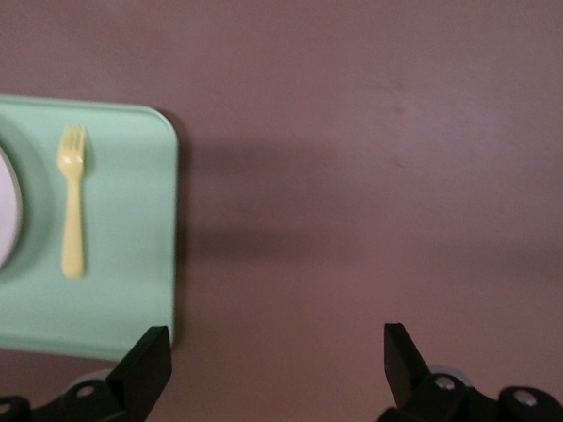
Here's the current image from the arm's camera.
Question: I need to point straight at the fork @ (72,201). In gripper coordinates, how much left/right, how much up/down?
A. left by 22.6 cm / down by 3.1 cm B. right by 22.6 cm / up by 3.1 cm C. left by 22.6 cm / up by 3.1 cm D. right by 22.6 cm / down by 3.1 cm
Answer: C.

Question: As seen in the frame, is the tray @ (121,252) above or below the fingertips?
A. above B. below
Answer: A.

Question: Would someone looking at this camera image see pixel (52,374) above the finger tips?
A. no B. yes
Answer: A.

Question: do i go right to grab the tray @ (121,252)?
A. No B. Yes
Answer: A.

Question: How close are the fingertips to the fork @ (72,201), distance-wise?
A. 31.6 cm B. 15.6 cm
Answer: A.

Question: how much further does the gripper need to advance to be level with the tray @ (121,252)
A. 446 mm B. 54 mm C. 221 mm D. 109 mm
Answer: C.

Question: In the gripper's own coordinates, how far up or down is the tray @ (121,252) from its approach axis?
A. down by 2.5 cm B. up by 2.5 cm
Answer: A.

